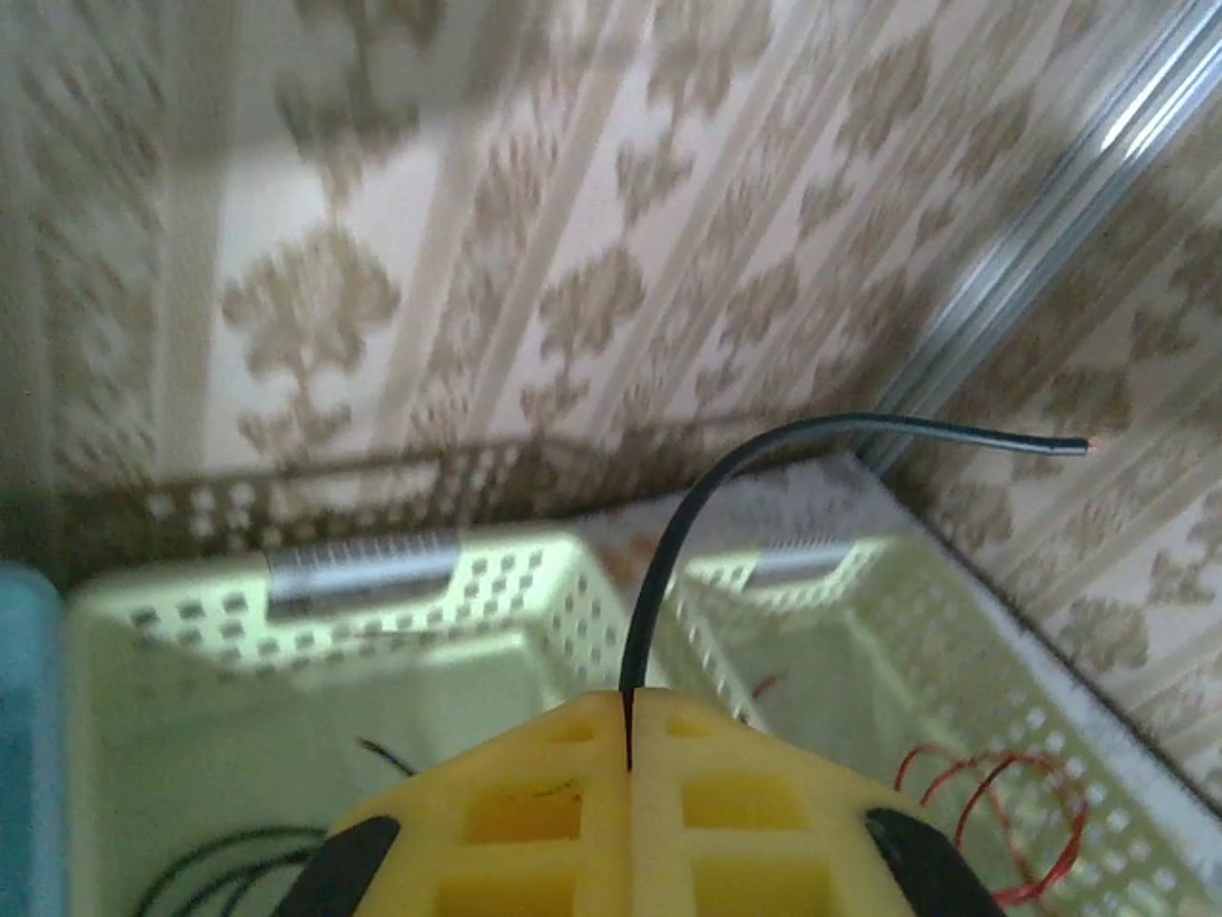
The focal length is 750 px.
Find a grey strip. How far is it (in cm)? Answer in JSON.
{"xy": [1177, 75], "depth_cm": 51.4}
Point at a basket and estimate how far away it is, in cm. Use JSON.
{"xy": [226, 679], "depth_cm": 30.5}
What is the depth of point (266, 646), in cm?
30.5
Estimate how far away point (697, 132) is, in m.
0.336
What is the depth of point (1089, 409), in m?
0.609
